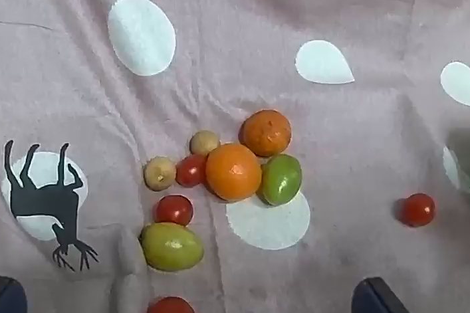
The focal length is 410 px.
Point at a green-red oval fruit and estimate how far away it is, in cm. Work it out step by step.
Location: (280, 180)
Edges: (275, 206), (286, 154)
Apparent span = √((286 − 275)² + (206 − 154)²) = 53 px
Actual span ≈ 4.2 cm
Distance = focal length × actual span / apparent span = 410 × 4.2 / 53 = 32.5 cm
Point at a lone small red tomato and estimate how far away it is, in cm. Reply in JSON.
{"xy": [415, 208], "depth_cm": 29.7}
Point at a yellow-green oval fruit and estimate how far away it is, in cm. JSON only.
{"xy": [171, 246], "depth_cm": 27.7}
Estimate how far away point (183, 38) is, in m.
0.357
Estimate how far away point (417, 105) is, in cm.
35.6
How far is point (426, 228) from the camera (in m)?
0.298
